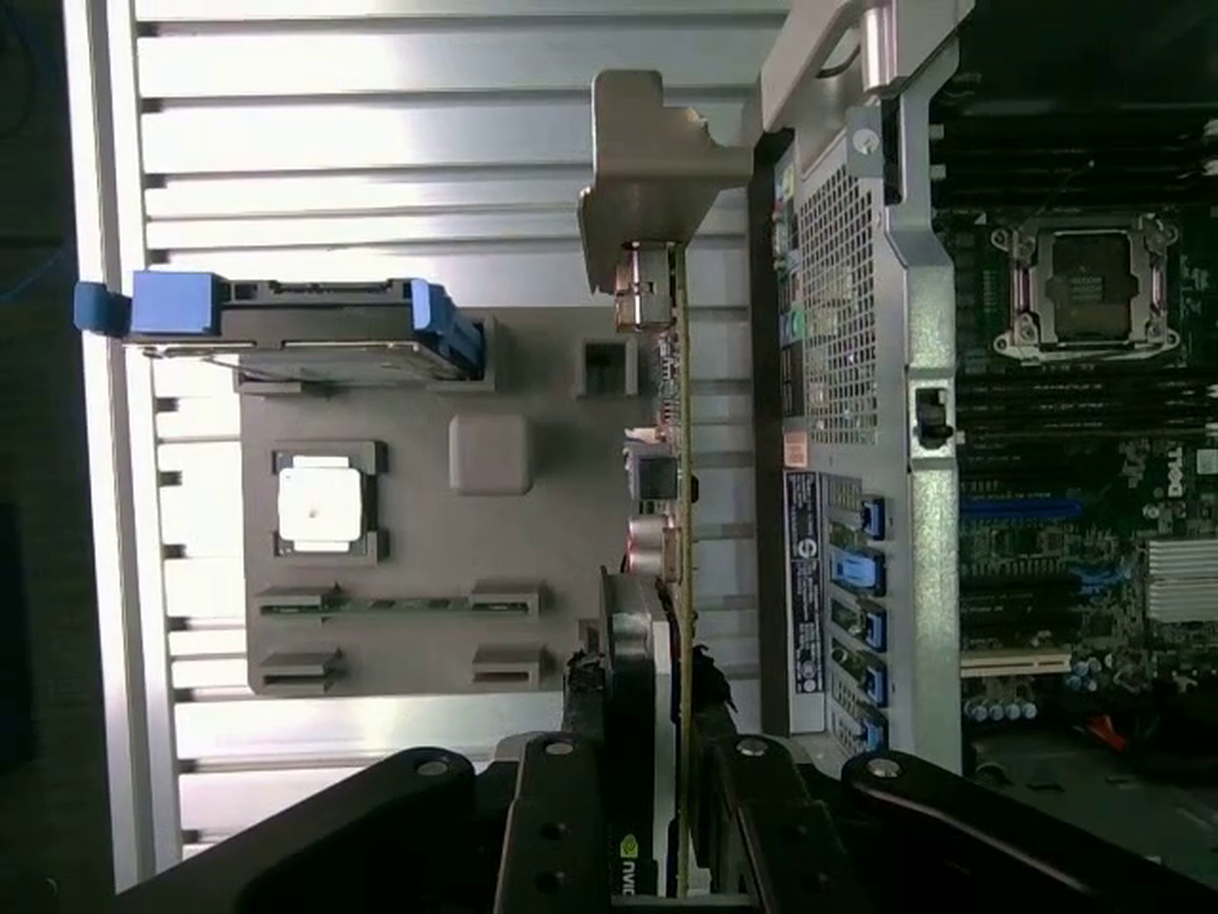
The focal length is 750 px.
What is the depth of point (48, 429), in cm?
138.2
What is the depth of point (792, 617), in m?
0.40
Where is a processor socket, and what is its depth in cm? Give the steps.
Location: (1089, 277)
Edges: (1012, 291), (1166, 287)
Size in pixels = sqrt((1166 - 1012)**2 + (291 - 287)**2) = 154 px
True size ~ 8.5 cm
Depth = focal length * true size / size in pixels = 750 * 8.5 / 154 = 41.4 cm
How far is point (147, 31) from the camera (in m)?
0.40
